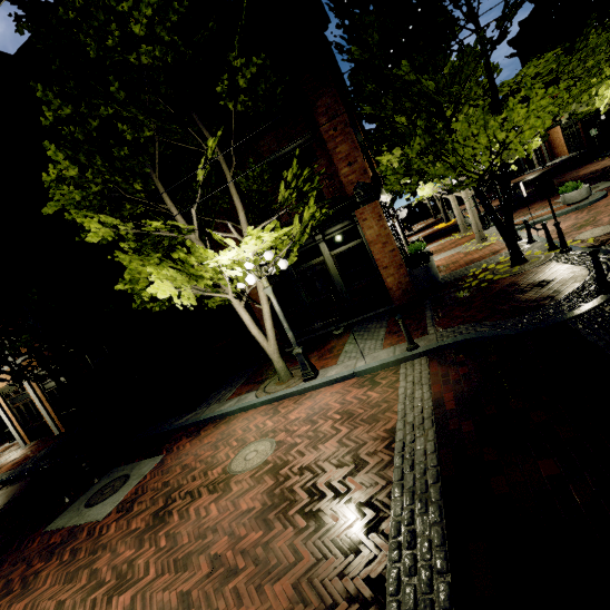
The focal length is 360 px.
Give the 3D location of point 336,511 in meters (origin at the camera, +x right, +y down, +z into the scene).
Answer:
(0.41, 2.67, 4.52)

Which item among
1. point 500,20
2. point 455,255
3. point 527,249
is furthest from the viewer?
point 455,255

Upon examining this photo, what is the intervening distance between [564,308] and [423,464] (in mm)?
4623

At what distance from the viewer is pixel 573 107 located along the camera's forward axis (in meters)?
9.03

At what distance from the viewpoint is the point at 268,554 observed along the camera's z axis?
433 centimetres

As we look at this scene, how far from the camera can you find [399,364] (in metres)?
7.95

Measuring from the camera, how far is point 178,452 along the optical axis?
8.82 m

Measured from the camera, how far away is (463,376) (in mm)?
6257

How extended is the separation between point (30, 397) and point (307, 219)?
18.9 metres

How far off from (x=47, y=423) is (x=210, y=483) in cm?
1708

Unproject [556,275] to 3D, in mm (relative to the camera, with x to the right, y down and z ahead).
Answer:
(6127, -706, 8768)

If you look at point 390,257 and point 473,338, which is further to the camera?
point 390,257

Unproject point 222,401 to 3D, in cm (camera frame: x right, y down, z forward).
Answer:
(-254, 296, 1079)

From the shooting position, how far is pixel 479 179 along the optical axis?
32.9ft

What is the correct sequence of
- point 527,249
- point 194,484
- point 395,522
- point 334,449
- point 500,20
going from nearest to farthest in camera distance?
point 395,522, point 334,449, point 194,484, point 500,20, point 527,249

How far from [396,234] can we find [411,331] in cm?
840

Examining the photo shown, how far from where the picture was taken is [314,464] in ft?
18.8

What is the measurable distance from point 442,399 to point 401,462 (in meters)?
1.53

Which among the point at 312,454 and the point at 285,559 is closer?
the point at 285,559

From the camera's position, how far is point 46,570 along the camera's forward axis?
20.6 feet

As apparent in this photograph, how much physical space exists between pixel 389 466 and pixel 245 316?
5883 millimetres

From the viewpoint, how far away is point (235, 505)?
5612mm
